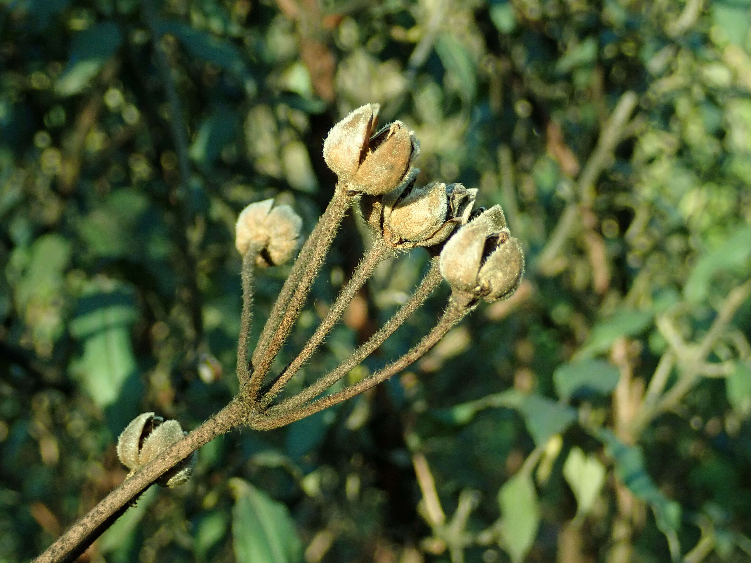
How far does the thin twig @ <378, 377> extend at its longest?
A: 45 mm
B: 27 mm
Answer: B: 27 mm
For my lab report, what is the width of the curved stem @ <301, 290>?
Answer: 2 mm.
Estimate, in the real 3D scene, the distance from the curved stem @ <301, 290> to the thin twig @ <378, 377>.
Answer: 13 mm.
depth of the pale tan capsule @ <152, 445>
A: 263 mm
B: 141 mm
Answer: B: 141 mm
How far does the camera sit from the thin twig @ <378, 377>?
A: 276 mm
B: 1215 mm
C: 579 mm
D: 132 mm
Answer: D: 132 mm
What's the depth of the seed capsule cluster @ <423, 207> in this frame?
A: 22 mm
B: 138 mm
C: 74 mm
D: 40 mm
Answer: B: 138 mm
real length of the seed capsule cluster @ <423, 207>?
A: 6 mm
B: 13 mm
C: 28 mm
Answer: C: 28 mm
